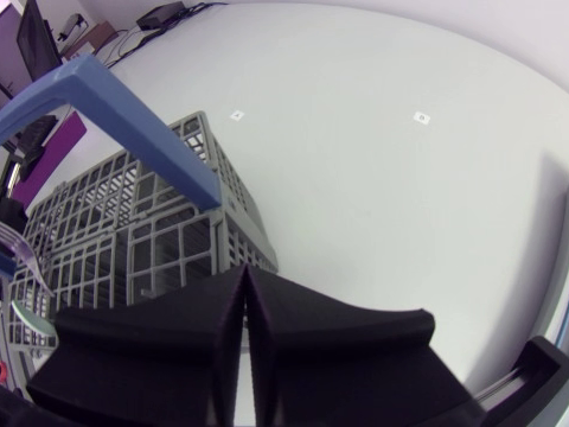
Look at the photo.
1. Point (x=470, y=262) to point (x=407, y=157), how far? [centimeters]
approximately 11.9 cm
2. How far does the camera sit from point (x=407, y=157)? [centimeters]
approximately 24.7 cm
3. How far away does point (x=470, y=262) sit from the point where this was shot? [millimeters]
approximately 187 mm
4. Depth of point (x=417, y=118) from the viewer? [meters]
approximately 0.264 m
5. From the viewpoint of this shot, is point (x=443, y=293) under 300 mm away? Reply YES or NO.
YES
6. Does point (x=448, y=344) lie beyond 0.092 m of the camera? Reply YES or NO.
YES
